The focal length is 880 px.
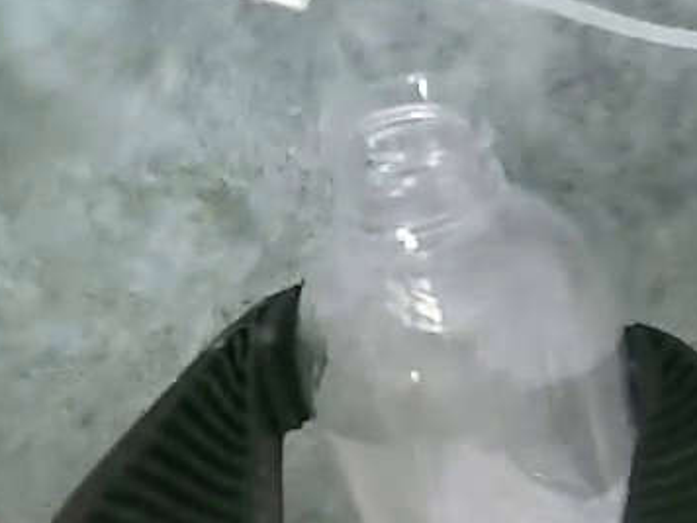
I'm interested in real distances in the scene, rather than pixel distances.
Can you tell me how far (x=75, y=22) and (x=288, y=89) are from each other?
0.123 feet

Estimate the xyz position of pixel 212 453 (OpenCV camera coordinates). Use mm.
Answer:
(-15, 22, 105)

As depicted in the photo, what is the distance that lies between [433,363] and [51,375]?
92 millimetres

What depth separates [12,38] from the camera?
16.1 centimetres

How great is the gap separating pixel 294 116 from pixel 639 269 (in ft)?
0.243

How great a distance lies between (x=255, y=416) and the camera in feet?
0.369

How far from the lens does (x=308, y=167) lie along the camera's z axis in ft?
0.552

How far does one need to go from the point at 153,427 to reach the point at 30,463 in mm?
101

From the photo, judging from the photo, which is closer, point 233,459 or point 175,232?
point 233,459

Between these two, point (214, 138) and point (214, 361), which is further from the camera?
point (214, 138)

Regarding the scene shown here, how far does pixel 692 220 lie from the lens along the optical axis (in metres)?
0.167

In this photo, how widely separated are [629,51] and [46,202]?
0.112 metres

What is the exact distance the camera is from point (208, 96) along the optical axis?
164 millimetres

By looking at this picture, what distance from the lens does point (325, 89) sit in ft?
0.532

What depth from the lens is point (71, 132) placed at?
0.168m

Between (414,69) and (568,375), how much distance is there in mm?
65

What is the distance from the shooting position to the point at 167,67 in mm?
162

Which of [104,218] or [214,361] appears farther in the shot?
[104,218]

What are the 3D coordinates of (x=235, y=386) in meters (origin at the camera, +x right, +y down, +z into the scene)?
(-0.014, 0.016, 0.117)

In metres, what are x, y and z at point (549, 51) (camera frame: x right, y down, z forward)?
(0.036, -0.038, 0.157)

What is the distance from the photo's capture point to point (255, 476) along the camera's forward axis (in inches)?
4.08
